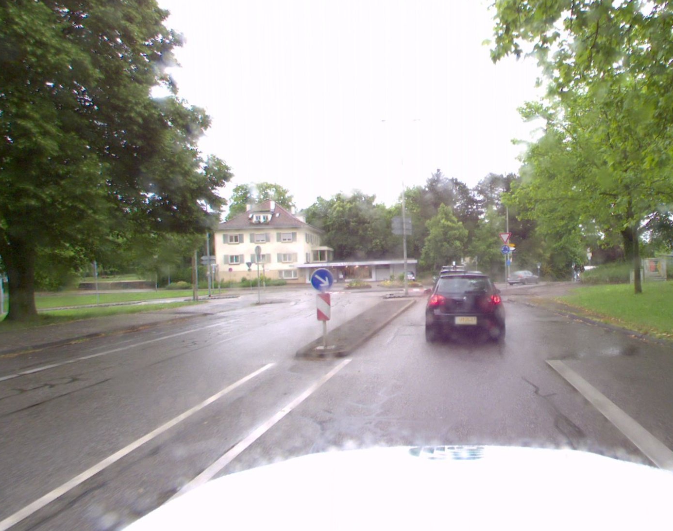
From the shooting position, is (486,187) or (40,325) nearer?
(40,325)

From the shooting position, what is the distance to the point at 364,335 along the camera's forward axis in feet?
34.2

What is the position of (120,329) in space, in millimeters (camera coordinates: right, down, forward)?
(-6941, 2143, 17826)

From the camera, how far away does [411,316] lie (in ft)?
50.7

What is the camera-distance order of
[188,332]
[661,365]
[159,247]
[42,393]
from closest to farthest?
[661,365] < [42,393] < [188,332] < [159,247]

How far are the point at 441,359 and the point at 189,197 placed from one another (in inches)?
633

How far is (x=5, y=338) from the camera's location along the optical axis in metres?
15.9

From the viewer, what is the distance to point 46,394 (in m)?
7.74

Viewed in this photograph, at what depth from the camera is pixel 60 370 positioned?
9992 millimetres

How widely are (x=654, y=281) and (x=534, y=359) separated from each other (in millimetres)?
18606

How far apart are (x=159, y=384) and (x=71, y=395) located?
1021 mm

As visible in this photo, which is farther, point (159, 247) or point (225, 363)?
point (159, 247)

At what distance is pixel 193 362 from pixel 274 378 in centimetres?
288

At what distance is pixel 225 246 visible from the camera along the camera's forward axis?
7802 cm

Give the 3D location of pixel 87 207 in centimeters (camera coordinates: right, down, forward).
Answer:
(-741, -178, 1670)

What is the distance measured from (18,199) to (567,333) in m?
16.4

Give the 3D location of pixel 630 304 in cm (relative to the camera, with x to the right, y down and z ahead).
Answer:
(919, 121, 1315)

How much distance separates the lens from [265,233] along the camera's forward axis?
253 ft

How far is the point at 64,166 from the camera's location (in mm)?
17243

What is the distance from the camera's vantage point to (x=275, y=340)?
11.5 m

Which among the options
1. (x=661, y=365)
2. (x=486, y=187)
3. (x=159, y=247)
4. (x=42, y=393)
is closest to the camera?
(x=661, y=365)

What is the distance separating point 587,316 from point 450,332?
572cm

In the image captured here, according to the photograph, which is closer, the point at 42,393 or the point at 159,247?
the point at 42,393
